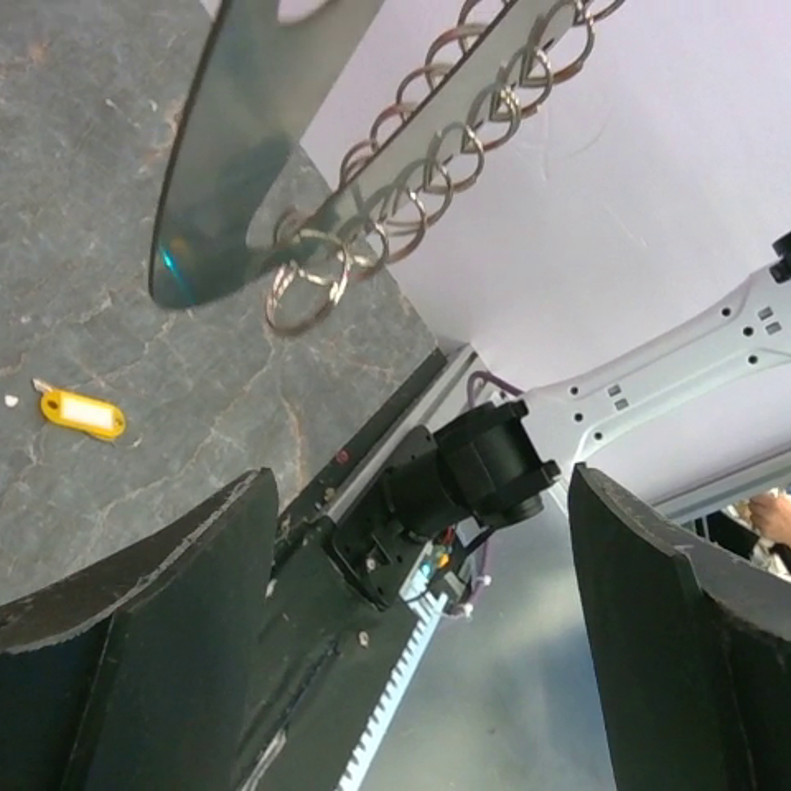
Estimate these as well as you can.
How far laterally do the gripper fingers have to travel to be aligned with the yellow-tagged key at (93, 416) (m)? 0.191m to the left.
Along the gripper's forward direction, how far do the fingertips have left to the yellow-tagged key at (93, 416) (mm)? 170mm.
